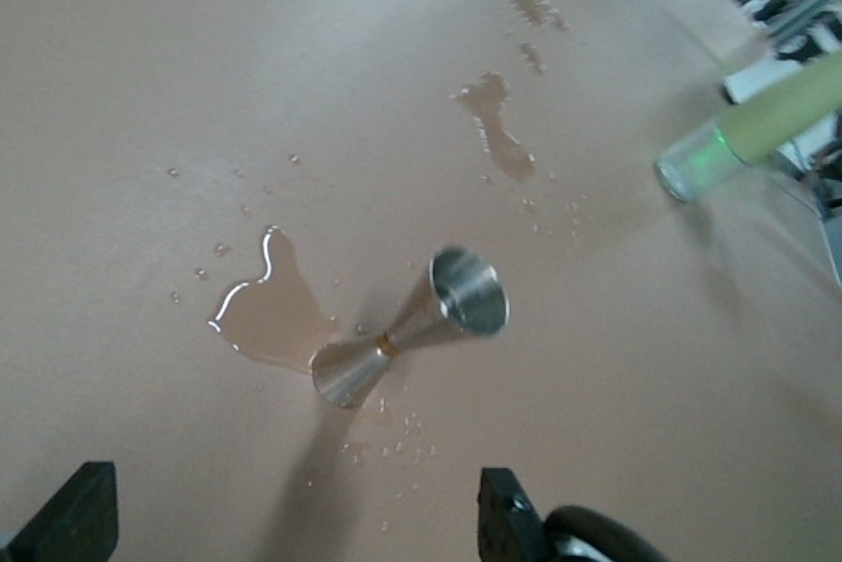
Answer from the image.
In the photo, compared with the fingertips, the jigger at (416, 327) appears higher.
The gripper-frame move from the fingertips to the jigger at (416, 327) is 5 cm right, 2 cm up and 15 cm forward.
